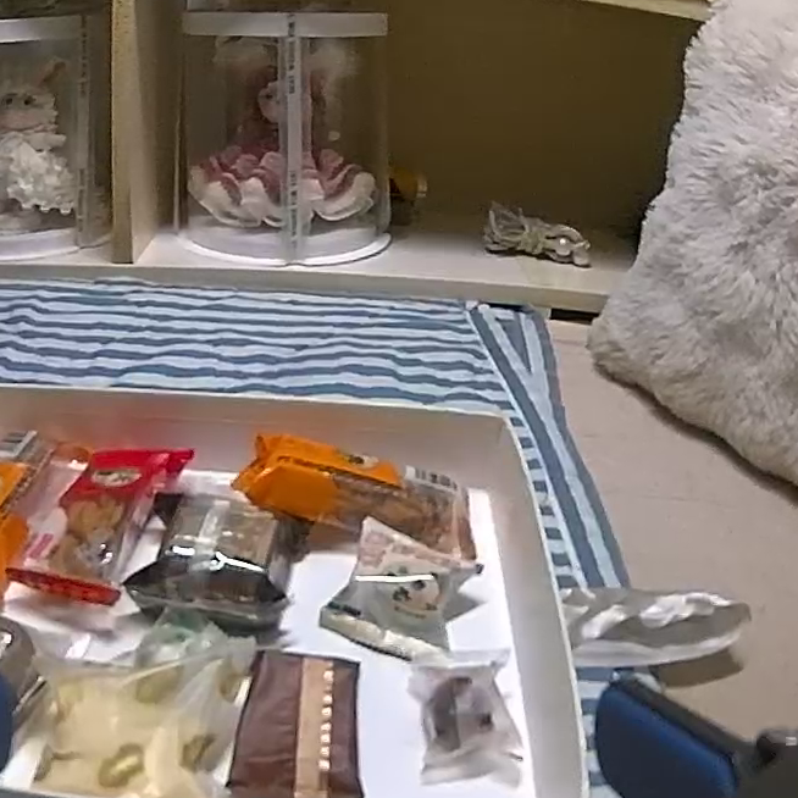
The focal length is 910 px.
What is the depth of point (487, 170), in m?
0.930
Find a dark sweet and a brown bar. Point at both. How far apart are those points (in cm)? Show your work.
Dark sweet: pixel (467, 714), depth: about 36.0 cm
Brown bar: pixel (303, 732), depth: about 36.1 cm
Gap in the image plane: about 6.8 cm
Depth gap = 36.1 - 36.0 = 0.1 cm
Distance = sqrt(gap in the image plane^2 + depth gap^2) = sqrt(6.8^2 + 0.1^2) = 6.8 cm
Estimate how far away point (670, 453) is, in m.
0.595
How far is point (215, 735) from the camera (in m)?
0.354
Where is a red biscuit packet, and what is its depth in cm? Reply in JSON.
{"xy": [101, 519], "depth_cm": 45.0}
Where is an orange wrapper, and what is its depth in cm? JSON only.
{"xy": [352, 488], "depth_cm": 46.4}
